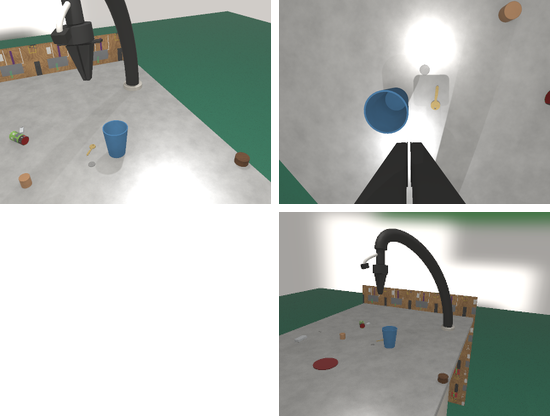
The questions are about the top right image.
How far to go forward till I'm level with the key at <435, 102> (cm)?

25.9 centimetres

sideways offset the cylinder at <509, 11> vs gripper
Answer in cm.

right: 18.2 centimetres

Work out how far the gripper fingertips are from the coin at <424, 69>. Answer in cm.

27.1 centimetres

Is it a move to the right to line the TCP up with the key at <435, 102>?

yes

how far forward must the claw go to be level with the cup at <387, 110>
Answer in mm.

254 millimetres

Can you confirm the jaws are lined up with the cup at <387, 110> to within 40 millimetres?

no

